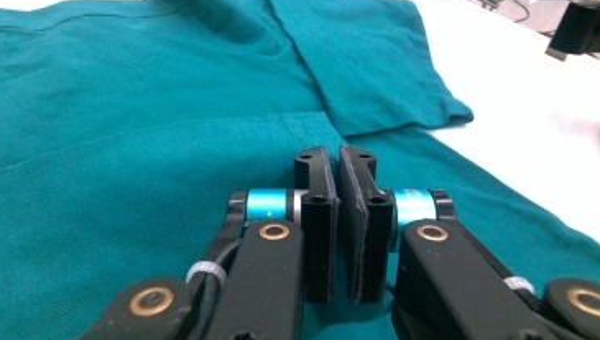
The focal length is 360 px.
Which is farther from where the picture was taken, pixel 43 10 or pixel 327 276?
pixel 43 10

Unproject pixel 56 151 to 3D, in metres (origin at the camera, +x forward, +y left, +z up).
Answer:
(0.166, 0.114, 0.008)

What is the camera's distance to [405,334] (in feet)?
0.249

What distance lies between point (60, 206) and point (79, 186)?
11 millimetres

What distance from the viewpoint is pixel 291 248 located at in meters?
0.069

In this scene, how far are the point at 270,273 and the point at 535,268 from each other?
160 millimetres

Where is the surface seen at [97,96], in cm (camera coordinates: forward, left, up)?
(19.3, 11.0, 4.0)

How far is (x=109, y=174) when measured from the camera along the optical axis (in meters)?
0.158

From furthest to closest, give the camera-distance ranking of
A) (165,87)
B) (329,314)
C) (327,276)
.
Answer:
1. (165,87)
2. (329,314)
3. (327,276)

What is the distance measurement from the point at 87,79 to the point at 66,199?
82 millimetres

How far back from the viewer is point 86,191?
0.507 feet

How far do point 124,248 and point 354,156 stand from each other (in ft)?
0.327

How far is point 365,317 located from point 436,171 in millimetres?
98

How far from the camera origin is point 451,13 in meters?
0.342

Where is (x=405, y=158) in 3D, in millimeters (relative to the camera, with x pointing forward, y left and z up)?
(202, -59, 6)

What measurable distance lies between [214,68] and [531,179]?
0.670 ft

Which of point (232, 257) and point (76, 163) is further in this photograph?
point (76, 163)

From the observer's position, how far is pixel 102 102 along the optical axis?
0.191 meters

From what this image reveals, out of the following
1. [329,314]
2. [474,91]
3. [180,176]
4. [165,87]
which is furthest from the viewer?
[474,91]

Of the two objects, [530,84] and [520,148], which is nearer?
[520,148]

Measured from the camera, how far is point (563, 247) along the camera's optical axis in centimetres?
17.6

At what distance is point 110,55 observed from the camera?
0.705 feet

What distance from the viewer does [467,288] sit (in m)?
0.057
